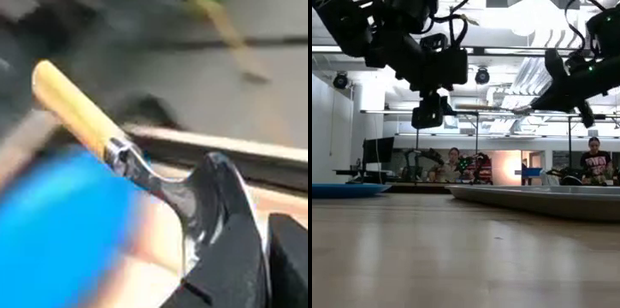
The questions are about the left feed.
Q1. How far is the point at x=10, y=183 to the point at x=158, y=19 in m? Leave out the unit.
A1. 3.120

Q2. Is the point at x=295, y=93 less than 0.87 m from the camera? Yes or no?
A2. no

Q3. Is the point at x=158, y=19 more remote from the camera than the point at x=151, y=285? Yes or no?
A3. yes

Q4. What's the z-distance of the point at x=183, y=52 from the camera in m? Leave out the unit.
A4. 2.998

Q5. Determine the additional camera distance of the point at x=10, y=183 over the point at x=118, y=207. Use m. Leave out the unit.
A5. 0.188

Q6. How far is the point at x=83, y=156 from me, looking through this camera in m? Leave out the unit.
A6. 0.612

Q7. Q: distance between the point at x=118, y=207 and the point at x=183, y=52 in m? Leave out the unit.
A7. 2.573

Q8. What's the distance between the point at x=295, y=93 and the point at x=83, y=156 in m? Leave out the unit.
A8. 1.622

